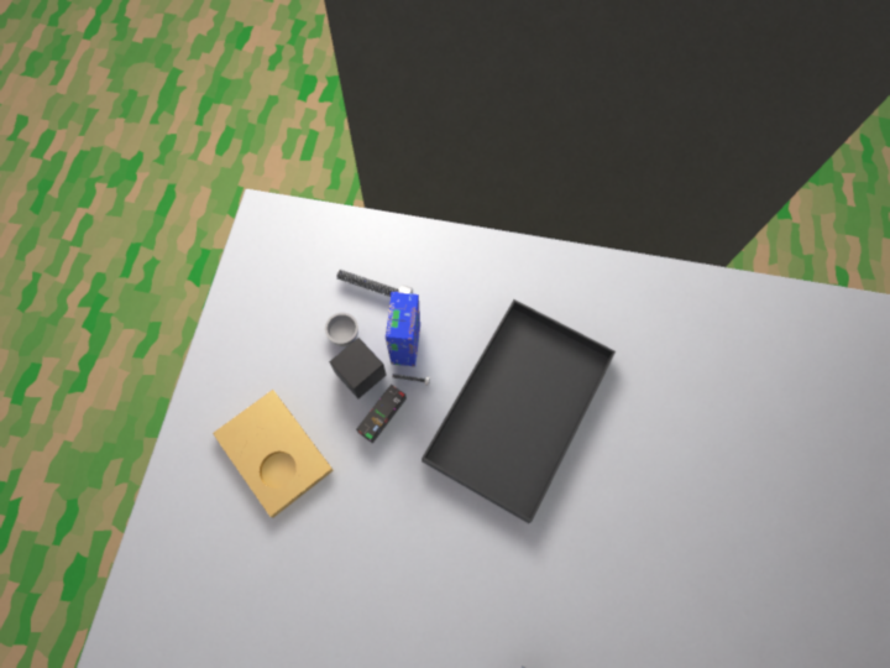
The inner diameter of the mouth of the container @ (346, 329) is 0.029 m.
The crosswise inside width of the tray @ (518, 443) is 0.110 m.
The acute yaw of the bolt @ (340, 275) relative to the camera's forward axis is 72°.
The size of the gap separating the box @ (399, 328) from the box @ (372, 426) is 0.025 m.
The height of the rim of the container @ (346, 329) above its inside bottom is 0.011 m.
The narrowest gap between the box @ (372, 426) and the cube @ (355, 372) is 0.014 m.
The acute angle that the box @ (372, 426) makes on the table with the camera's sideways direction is 55°.
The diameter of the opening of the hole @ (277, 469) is 0.034 m.
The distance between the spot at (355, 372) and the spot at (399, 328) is 0.066 m.
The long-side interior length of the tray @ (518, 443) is 0.182 m.
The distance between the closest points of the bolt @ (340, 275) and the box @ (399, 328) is 0.014 m.
